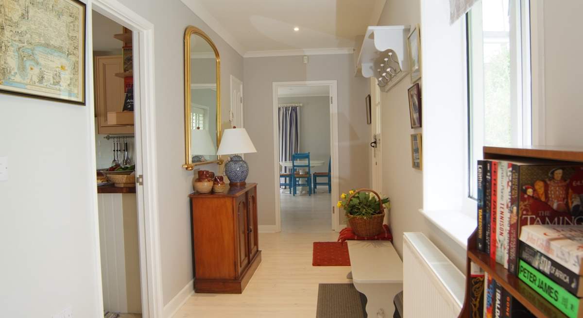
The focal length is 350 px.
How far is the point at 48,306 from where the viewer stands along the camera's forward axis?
60.4 inches

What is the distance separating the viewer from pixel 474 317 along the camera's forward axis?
2.74ft

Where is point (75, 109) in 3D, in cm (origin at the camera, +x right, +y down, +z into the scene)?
(-104, -24, 170)

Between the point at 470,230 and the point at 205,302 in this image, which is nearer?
the point at 470,230

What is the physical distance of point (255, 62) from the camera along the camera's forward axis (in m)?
5.00

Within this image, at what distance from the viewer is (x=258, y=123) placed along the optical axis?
16.5 ft

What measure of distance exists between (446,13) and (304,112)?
26.1 ft

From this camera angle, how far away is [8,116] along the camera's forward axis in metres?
1.35

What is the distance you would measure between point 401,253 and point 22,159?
2.31 meters

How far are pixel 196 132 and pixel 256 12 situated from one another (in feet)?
4.51

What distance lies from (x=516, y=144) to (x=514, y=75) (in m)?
0.23

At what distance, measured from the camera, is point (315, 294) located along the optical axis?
2906mm

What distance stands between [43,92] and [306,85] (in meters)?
3.72

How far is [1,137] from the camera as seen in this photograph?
133 centimetres

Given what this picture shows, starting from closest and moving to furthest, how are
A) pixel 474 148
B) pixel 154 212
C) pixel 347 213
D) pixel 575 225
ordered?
pixel 575 225, pixel 474 148, pixel 154 212, pixel 347 213

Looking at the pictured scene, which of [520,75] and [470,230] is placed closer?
[520,75]

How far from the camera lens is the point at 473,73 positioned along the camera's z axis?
163 cm

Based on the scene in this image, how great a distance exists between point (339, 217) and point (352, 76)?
1.99m

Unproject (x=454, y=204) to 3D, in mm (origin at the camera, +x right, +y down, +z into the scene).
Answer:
(827, 231, 1783)

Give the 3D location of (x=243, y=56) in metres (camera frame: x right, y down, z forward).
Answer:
(-0.68, -1.45, 4.95)

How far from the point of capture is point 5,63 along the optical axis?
1320 millimetres

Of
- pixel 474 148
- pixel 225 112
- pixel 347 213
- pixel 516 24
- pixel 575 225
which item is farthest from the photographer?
pixel 225 112
